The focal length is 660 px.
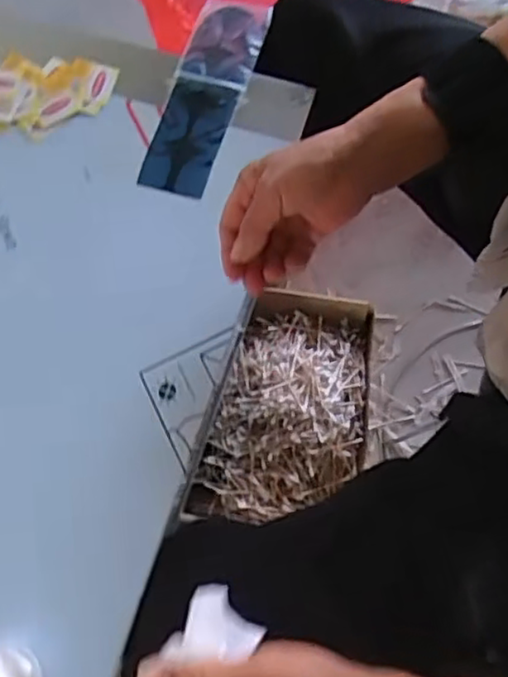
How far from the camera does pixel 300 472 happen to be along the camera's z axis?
2.950ft

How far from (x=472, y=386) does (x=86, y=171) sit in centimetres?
64.5

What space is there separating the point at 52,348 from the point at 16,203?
0.13 m

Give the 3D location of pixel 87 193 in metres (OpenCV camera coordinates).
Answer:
(-0.145, -0.127, 0.561)

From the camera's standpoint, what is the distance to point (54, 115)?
0.57m

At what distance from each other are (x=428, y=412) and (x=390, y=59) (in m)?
0.54

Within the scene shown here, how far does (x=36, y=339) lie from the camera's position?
576 millimetres

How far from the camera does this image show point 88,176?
56.1 cm

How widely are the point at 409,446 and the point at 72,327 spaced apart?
0.50 meters

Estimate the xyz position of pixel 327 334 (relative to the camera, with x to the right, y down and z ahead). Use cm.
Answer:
(10.1, -0.7, 92.7)

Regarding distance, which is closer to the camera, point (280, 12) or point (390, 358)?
point (280, 12)

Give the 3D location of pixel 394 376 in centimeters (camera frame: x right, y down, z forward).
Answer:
(19.9, 5.3, 96.3)

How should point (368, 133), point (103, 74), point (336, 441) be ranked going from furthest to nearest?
point (336, 441), point (103, 74), point (368, 133)

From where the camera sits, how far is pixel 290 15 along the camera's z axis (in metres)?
0.57

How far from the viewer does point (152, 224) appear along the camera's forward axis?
1.850 ft

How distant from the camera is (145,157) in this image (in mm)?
556

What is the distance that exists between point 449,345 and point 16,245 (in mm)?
641

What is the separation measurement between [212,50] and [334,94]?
11.8cm

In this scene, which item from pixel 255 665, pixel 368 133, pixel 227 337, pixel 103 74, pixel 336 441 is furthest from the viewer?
pixel 336 441

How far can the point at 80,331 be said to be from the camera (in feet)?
1.91

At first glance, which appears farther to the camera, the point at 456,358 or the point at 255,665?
the point at 456,358

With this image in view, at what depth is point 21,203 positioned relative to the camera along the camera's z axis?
1.832 feet
